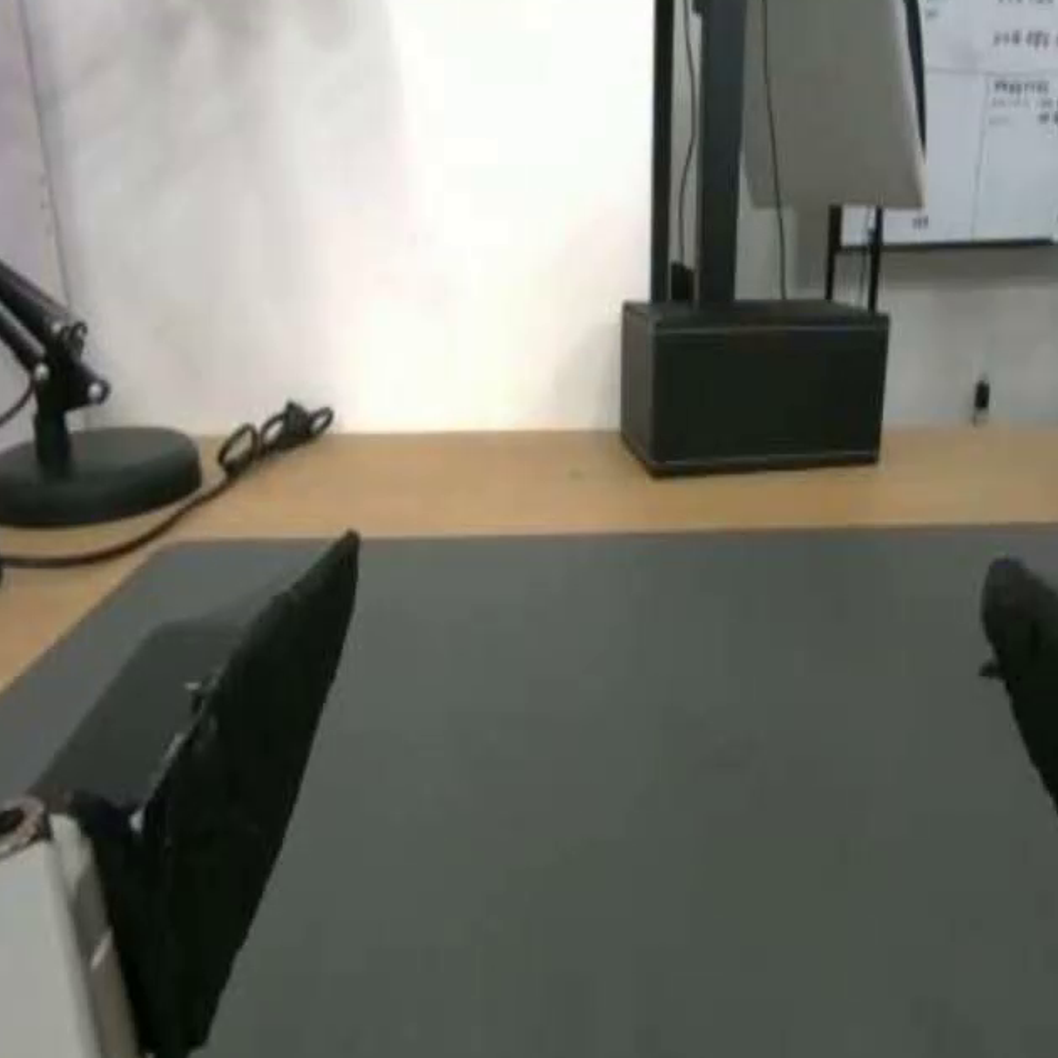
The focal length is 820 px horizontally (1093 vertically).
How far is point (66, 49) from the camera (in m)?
0.703
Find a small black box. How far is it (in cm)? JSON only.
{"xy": [759, 382], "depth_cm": 65.0}
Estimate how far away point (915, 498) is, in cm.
60.5
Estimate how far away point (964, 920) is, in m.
0.257
